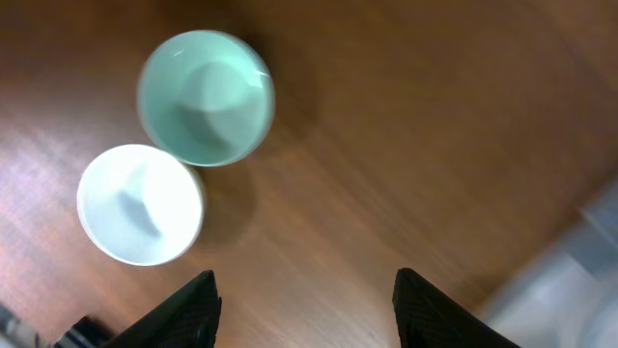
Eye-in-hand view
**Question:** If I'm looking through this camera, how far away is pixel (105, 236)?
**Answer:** 0.319 m

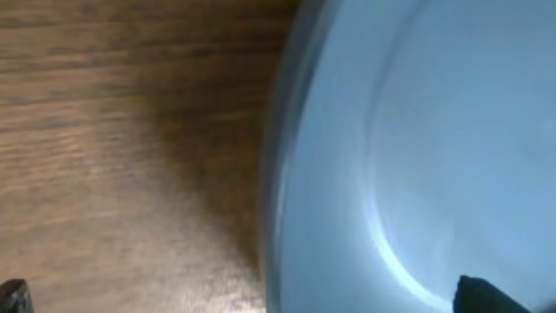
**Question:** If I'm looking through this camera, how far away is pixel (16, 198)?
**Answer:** 0.118 m

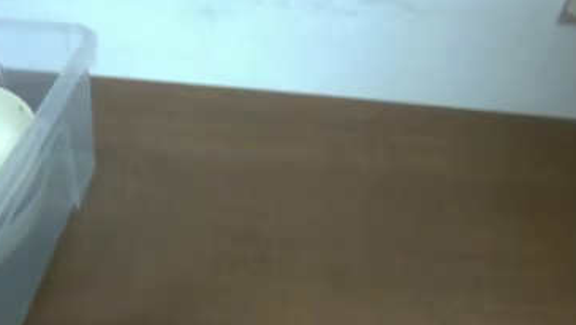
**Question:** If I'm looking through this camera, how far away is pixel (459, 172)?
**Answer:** 0.565 m

